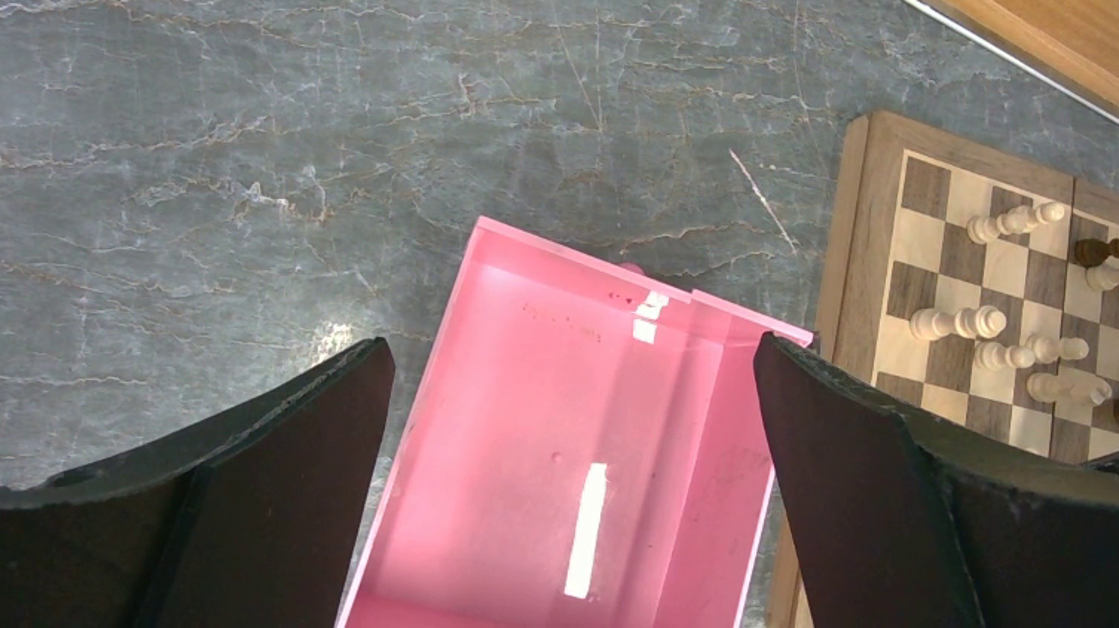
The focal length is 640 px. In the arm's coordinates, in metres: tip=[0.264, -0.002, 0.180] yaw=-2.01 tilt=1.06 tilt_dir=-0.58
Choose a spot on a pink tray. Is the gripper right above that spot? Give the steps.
Pink tray: at (572, 508)
Spot straight below the gripper: (490, 364)
Error right in the image ≈ 0.041 m
Error up in the image ≈ -0.069 m
Image right, in the arm's axes = (cos(yaw), sin(yaw)) = (cos(-2.01), sin(-2.01)) = (-0.425, -0.905)
Image up, in the arm's axes = (-sin(yaw), cos(yaw)) = (0.905, -0.425)
Move = error right × image right + error up × image up = 0.041 × (-0.425, -0.905) + (-0.069) × (0.905, -0.425) = (-0.080, -0.008) m
Target = tip + move = (0.264, -0.002) + (-0.080, -0.008) = (0.184, -0.010) m
Length of the move = √((-0.080)² + (-0.008)²) = 0.080 m
Lined up (within 0.02 m)? 0.080 ≥ 0.02, so no
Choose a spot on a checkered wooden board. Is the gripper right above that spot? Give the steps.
Checkered wooden board: at (953, 272)
Spot straight below the gripper: (490, 364)
Error right in the image ≈ 0.254 m
Error up in the image ≈ 0.052 m
Image right, in the arm's axes = (cos(yaw), sin(yaw)) = (cos(-2.01), sin(-2.01)) = (-0.425, -0.905)
Image up, in the arm's axes = (-sin(yaw), cos(yaw)) = (0.905, -0.425)
Move = error right × image right + error up × image up = 0.254 × (-0.425, -0.905) + 0.052 × (0.905, -0.425) = (-0.061, -0.252) m
Target = tip + move = (0.264, -0.002) + (-0.061, -0.252) = (0.203, -0.254) m
Length of the move = √((-0.061)² + (-0.252)²) = 0.259 m
Lined up (within 0.02 m)? 0.259 ≥ 0.02, so no
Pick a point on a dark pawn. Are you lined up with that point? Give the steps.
Dark pawn: at (1092, 250)
Spot straight below the gripper: (490, 364)
Error right in the image ≈ 0.352 m
Error up in the image ≈ 0.068 m
Image right, in the arm's axes = (cos(yaw), sin(yaw)) = (cos(-2.01), sin(-2.01)) = (-0.425, -0.905)
Image up, in the arm's axes = (-sin(yaw), cos(yaw)) = (0.905, -0.425)
Move = error right × image right + error up × image up = 0.352 × (-0.425, -0.905) + 0.068 × (0.905, -0.425) = (-0.088, -0.347) m
Target = tip + move = (0.264, -0.002) + (-0.088, -0.347) = (0.176, -0.349) m
Length of the move = √((-0.088)² + (-0.347)²) = 0.358 m
Lined up (within 0.02 m)? 0.358 ≥ 0.02, so no
